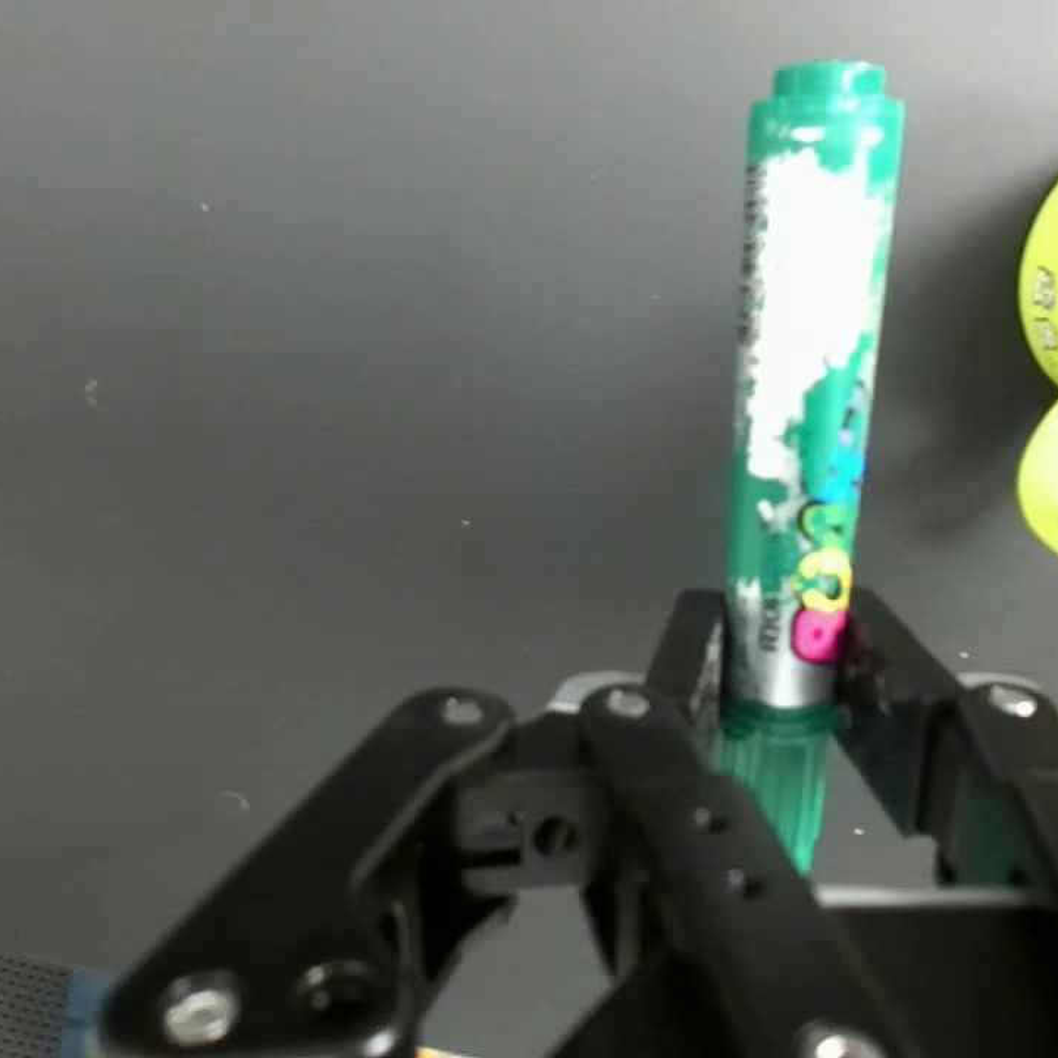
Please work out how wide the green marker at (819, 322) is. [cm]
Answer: 1.7 centimeters
